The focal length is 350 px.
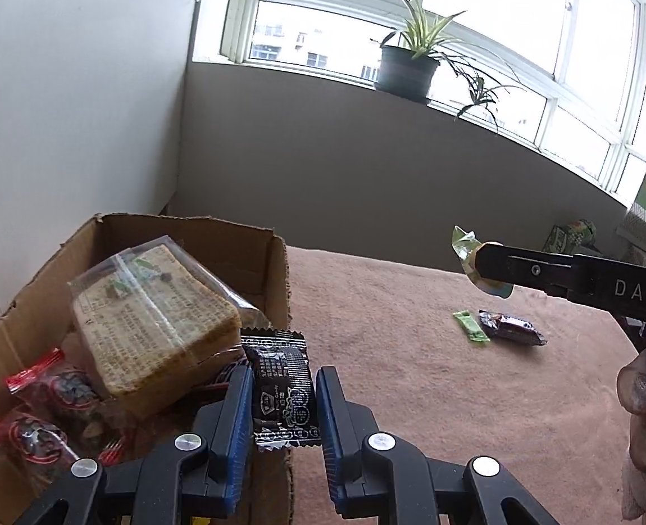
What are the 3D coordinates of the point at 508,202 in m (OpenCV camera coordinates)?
(0.538, -0.180, 0.889)

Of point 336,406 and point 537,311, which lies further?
point 537,311

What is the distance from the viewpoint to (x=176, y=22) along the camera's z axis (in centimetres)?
49.0

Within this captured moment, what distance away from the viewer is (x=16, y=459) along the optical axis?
94 mm

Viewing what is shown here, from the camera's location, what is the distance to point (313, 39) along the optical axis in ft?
4.214

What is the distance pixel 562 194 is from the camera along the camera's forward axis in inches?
35.02

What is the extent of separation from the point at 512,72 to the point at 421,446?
1.834 meters

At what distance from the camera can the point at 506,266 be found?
0.532 feet

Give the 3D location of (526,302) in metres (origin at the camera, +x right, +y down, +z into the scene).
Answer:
(0.290, 0.051, 0.427)

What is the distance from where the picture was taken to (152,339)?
0.506ft

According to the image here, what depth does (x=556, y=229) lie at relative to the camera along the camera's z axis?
93.3 cm

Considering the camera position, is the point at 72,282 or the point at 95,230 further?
the point at 95,230

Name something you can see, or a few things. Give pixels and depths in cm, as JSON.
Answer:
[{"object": "wrapped cracker block", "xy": [151, 318], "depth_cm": 16.4}, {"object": "black snack packet", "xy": [283, 392], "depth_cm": 11.3}, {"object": "potted plant", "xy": [406, 63], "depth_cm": 68.9}, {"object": "cardboard box", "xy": [10, 318], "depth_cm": 14.0}]

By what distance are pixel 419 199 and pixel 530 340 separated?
0.579 metres

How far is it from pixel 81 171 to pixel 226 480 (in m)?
0.391

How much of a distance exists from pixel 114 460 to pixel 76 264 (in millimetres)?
162

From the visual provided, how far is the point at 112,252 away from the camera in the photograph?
27.1 centimetres

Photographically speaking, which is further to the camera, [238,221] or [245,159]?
[238,221]
